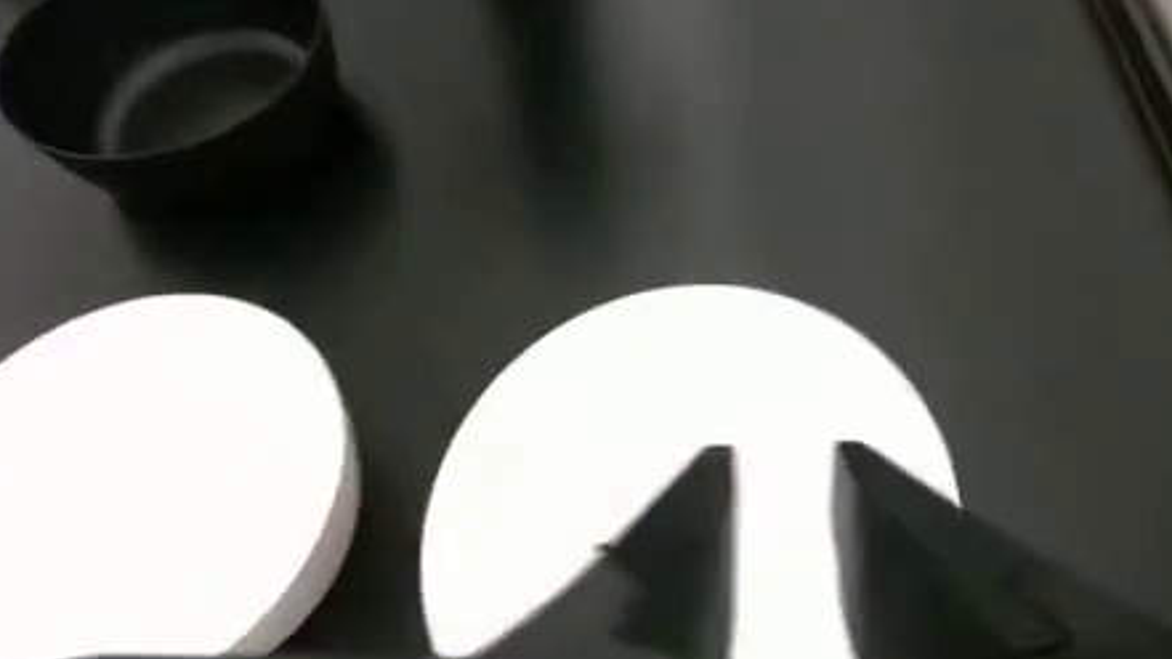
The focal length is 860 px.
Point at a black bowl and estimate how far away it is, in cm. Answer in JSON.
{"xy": [166, 70], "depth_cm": 48.9}
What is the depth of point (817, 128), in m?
0.461
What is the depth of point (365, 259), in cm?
42.6
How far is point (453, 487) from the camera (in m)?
0.280
